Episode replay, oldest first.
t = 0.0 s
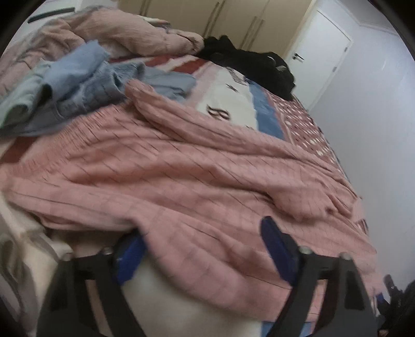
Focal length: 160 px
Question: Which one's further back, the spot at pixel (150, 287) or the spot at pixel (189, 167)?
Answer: the spot at pixel (189, 167)

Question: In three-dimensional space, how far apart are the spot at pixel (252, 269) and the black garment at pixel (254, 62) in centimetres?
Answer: approximately 84.3 centimetres

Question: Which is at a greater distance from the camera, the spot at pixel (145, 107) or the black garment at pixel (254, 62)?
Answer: the black garment at pixel (254, 62)

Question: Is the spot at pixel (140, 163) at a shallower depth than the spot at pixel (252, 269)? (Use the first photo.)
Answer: nope

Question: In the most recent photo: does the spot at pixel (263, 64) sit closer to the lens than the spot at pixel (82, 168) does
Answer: nope

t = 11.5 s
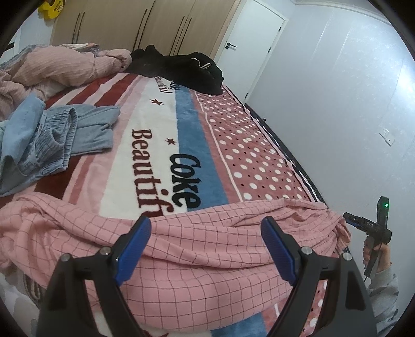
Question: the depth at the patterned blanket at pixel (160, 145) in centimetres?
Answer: approximately 34.8 centimetres

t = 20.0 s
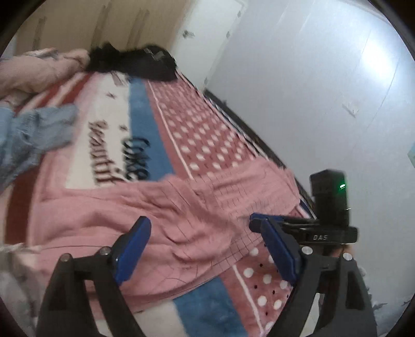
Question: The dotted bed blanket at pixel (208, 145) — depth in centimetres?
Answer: approximately 43.1 centimetres

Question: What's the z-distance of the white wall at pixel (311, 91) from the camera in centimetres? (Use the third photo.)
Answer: approximately 118.1 centimetres

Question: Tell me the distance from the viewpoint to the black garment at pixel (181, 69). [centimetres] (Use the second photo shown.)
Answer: approximately 69.1 centimetres

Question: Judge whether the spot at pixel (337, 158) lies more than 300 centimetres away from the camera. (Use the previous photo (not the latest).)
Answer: nope

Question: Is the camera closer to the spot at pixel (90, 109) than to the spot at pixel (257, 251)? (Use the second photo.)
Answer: nope

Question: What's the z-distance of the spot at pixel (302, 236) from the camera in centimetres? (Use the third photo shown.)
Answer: approximately 15.1 centimetres

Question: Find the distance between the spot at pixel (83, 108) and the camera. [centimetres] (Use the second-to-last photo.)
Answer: approximately 30.5 centimetres

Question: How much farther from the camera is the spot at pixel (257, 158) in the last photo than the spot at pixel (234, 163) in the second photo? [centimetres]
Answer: 9.6 centimetres

